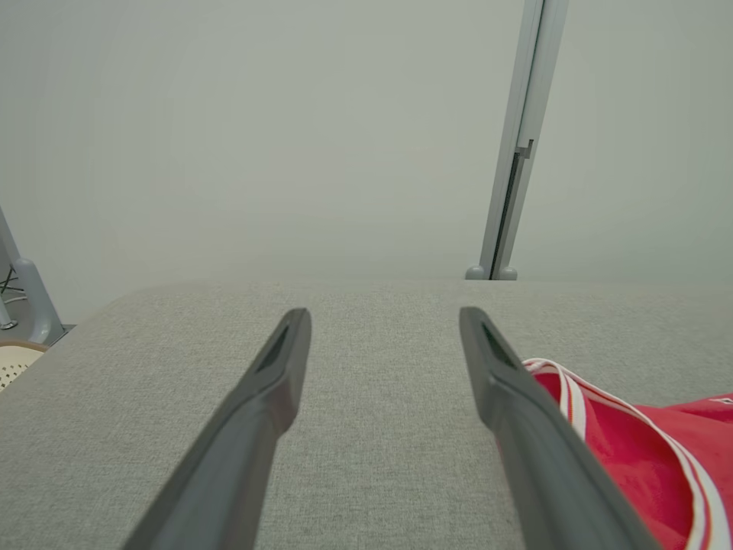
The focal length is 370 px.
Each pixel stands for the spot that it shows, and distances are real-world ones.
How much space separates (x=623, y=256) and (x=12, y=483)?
986 mm

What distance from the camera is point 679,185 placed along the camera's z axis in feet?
2.344

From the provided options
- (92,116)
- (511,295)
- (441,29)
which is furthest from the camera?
(92,116)

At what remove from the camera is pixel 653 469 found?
0.182 metres

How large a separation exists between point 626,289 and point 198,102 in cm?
74.2

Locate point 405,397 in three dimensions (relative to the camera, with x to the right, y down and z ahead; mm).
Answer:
(30, 93, 278)

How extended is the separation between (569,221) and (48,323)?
117.4 centimetres

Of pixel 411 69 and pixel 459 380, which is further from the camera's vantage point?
pixel 411 69

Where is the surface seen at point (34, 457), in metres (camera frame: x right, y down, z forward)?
(-0.217, 0.119, 0.244)

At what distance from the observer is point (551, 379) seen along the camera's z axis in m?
0.218

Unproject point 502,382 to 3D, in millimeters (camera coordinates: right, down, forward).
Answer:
(29, 23, 76)

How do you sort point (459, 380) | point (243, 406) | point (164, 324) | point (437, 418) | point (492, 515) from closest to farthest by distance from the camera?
point (243, 406) < point (492, 515) < point (437, 418) < point (459, 380) < point (164, 324)

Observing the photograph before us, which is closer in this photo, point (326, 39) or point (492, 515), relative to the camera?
point (492, 515)

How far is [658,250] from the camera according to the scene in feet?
2.555

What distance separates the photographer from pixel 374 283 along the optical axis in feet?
1.546

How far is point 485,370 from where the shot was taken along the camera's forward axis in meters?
0.081

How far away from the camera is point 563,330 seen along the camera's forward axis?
359 millimetres

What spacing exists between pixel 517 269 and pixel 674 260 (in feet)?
1.200

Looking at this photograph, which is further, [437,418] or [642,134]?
[642,134]

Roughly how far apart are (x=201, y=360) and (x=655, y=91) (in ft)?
2.779

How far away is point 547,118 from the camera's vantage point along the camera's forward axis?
0.673 m

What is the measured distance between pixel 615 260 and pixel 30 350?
1.193 m

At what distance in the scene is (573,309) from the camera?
402mm
